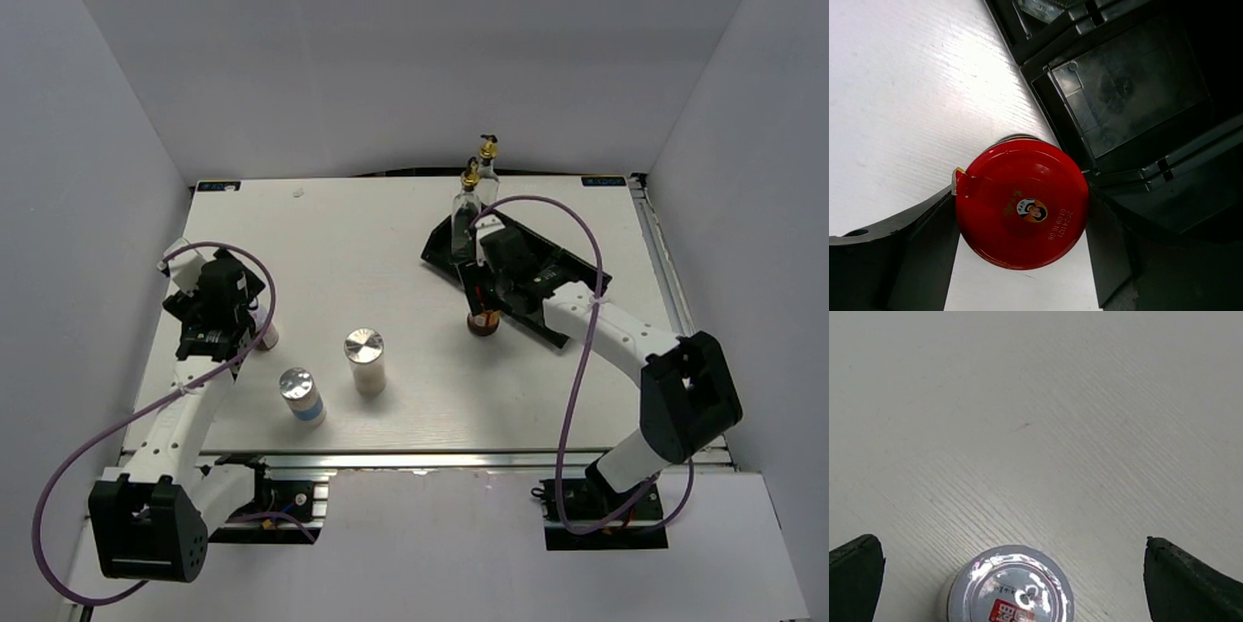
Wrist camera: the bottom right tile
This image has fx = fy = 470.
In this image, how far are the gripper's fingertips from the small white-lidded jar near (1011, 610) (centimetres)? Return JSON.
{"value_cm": 8.5}
